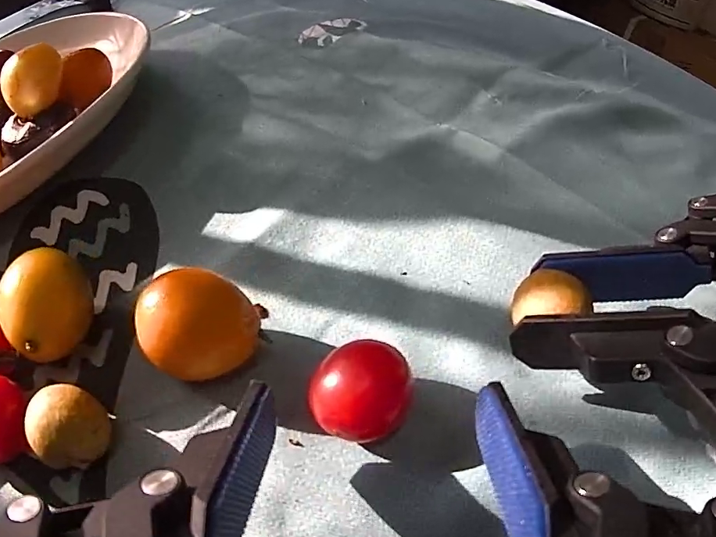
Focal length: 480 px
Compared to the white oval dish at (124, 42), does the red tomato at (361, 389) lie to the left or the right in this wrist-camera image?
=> Right.
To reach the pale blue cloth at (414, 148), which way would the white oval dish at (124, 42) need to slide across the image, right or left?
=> Right.
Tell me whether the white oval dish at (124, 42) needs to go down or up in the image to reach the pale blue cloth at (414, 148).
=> Down.
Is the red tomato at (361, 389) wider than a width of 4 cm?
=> No.
